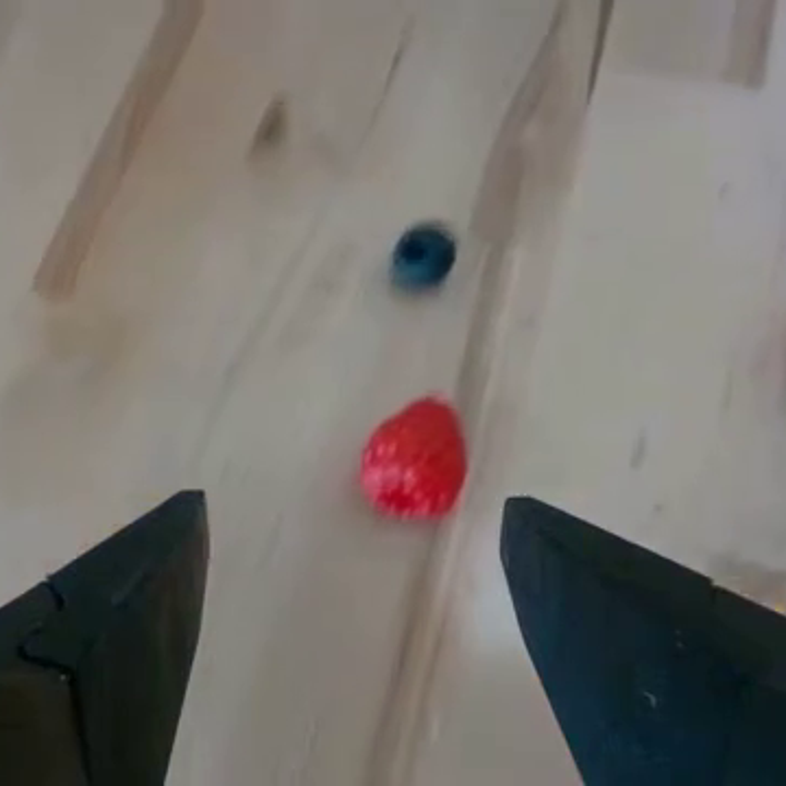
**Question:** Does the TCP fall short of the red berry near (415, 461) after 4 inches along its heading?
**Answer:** No.

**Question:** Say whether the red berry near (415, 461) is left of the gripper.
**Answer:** No.

